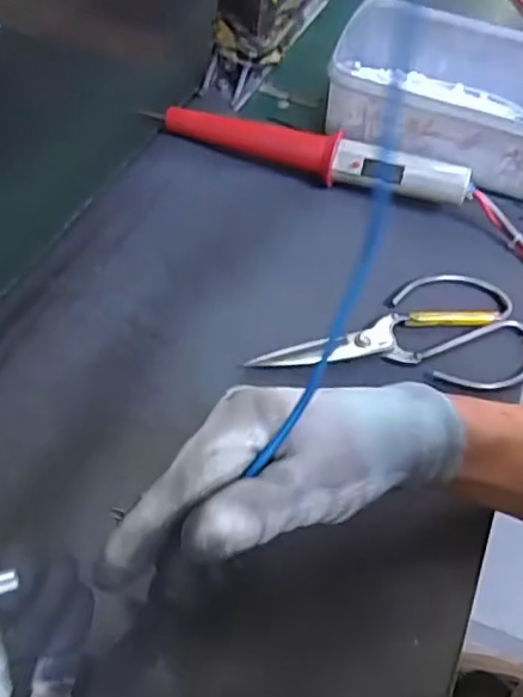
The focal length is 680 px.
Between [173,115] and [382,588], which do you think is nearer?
[382,588]

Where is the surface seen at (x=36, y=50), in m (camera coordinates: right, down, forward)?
(-0.216, -0.284, 0.665)

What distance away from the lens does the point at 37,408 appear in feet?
1.314

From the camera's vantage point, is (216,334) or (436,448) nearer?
(436,448)

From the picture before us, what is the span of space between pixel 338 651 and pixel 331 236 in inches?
12.32

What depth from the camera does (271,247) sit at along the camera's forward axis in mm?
520

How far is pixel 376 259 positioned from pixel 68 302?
0.755ft

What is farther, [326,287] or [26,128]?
[26,128]

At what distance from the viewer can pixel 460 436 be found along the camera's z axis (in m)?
0.312

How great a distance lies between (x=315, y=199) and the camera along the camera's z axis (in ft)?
1.877

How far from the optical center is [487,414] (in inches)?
12.90

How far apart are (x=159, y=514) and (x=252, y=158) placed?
0.399 meters

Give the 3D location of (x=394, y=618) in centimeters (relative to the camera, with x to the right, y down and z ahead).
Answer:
(7.0, 14.3, 35.1)

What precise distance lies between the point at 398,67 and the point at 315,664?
56.9 centimetres

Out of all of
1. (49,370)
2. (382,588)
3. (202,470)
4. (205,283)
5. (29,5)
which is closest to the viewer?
(202,470)

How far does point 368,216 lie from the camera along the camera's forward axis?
55.8 cm

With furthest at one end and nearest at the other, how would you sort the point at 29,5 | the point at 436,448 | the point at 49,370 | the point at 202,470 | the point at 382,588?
1. the point at 29,5
2. the point at 49,370
3. the point at 382,588
4. the point at 436,448
5. the point at 202,470

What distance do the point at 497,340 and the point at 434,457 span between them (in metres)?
0.207

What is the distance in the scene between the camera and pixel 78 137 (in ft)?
1.905

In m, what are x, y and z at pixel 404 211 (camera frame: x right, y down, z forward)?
(0.116, -0.110, 0.567)

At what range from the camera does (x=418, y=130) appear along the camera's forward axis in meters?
0.575

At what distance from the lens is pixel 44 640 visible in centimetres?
26.3

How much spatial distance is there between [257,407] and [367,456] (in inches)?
2.01
